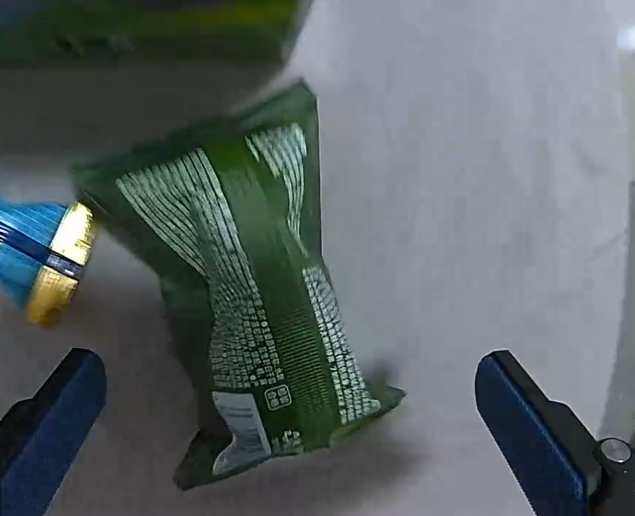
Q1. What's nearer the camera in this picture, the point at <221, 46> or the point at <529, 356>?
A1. the point at <221, 46>

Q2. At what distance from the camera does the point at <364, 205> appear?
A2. 15.2 centimeters

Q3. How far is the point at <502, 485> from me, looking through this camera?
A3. 17.6 centimeters

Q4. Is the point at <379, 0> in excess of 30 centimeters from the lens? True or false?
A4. false

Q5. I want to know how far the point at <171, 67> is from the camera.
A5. 13.5 centimeters

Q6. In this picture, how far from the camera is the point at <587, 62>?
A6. 16.8 centimeters

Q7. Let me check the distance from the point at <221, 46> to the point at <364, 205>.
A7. 7.1 centimeters

